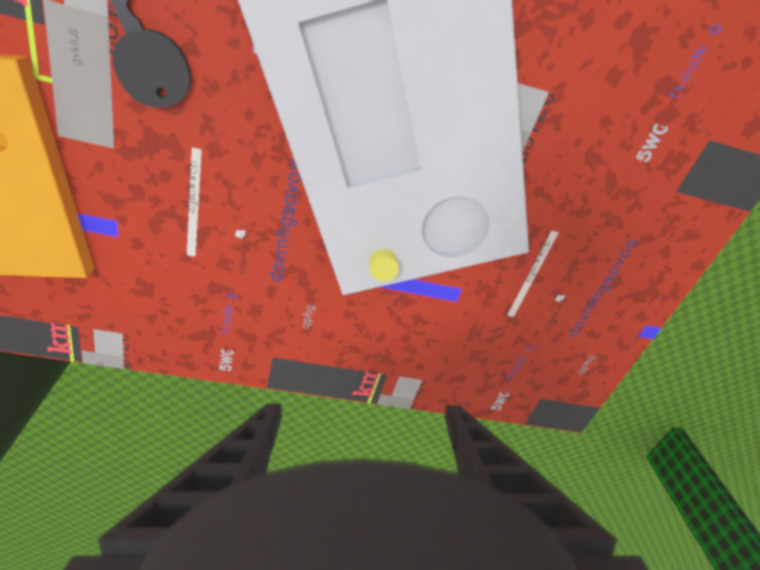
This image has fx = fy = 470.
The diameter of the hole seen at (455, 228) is 32 millimeters.
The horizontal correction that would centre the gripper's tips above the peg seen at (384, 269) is 12 millimeters.
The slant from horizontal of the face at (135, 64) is 0°.
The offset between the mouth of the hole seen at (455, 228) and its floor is 5 millimeters.
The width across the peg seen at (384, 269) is 14 millimeters.
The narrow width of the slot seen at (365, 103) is 33 millimeters.
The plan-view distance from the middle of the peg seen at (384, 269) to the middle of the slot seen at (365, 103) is 73 millimeters.
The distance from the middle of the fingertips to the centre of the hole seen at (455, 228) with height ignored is 50 millimeters.
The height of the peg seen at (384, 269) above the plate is 8 millimeters.
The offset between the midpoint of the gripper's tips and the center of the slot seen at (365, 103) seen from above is 77 millimeters.
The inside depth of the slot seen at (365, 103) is 5 millimeters.
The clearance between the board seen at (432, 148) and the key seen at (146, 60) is 28 millimeters.
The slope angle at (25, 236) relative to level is 0°.
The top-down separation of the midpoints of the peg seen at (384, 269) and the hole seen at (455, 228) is 38 millimeters.
